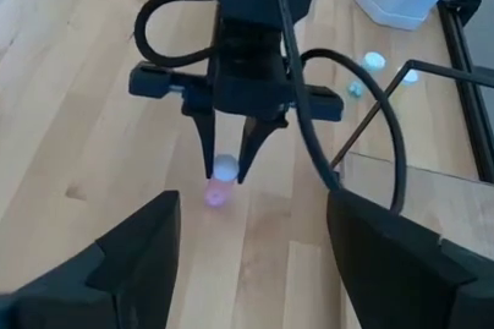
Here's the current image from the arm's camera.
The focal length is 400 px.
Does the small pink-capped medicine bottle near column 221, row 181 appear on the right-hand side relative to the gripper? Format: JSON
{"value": false}
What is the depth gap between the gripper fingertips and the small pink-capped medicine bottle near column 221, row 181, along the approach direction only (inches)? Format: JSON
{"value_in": 9.8}
